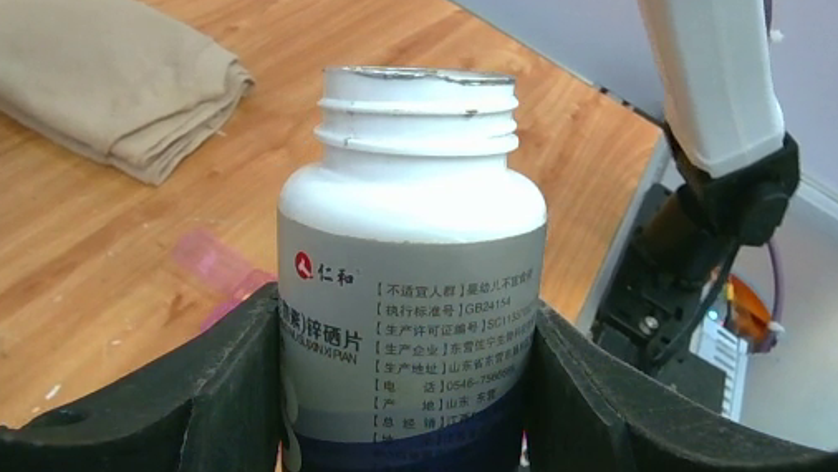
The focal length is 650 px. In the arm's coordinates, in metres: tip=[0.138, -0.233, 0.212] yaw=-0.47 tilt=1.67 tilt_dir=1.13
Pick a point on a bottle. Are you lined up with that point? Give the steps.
Bottle: pixel (411, 236)
Where the gripper would land if lowered straight down: (406, 306)
Gap right in the image: about -0.014 m
Gap up in the image: about -0.024 m, after correcting for the viewing angle (in raw pixels, the point is above the landing spot)
Image right, in the arm's axes = (cos(yaw), sin(yaw)) = (cos(-0.47), sin(-0.47)) = (0.892, -0.453)
Image up, in the arm's axes = (-sin(yaw), cos(yaw)) = (0.453, 0.892)
Move = gap right * image right + gap up * image up = -0.014 * (0.892, -0.453) + (-0.024) * (0.453, 0.892) = (-0.023, -0.015) m
Goal = tip + move = (0.138, -0.233) + (-0.023, -0.015) = (0.115, -0.248) m
Distance to move = sqrt((-0.023)^2 + (-0.015)^2) = 0.027 m
Lined up (within 0.02 m)? 0.027 >= 0.02, so no
